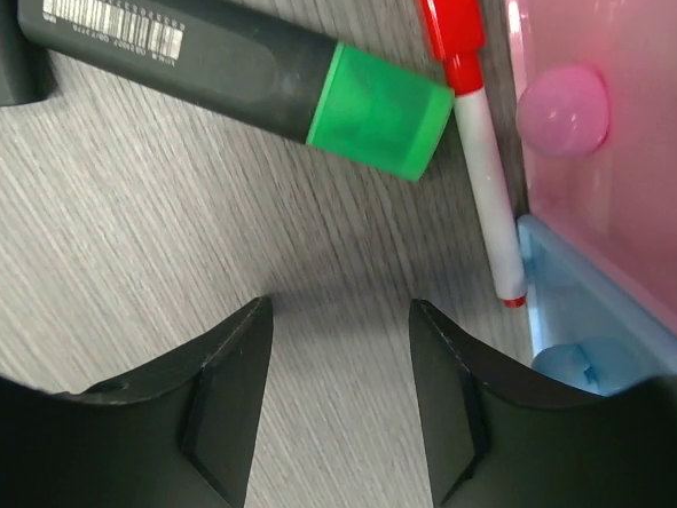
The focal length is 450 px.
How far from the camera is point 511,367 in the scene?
86 millimetres

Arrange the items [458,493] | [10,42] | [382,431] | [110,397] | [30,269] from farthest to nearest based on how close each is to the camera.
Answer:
[382,431] > [30,269] > [10,42] > [458,493] > [110,397]

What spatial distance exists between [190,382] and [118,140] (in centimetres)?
8.4

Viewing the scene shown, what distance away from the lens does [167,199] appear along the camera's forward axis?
0.14 metres

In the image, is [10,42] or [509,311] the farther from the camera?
[509,311]

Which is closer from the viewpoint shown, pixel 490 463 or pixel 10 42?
pixel 490 463

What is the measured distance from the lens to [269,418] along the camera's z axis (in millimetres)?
174

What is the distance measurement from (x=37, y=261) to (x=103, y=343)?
0.04 m

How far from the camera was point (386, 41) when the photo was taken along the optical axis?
11.9cm

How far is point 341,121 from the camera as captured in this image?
11.2 centimetres

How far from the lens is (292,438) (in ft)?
0.59

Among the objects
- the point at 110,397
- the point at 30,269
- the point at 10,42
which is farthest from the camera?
the point at 30,269

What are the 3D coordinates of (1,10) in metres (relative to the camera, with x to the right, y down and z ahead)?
(-0.079, -0.057, 0.106)

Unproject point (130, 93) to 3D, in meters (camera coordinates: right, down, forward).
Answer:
(-0.057, -0.044, 0.123)

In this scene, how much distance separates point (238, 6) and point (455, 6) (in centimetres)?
5.3

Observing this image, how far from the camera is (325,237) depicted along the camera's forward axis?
0.467 ft

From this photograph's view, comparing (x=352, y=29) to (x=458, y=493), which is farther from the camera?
(x=352, y=29)

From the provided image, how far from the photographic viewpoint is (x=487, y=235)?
0.14 metres

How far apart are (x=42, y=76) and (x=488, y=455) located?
0.452 feet

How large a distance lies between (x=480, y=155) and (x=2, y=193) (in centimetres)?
14.2

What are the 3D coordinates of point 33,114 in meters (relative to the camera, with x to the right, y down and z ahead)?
(-0.085, -0.039, 0.125)

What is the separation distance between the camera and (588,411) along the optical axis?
0.04 meters
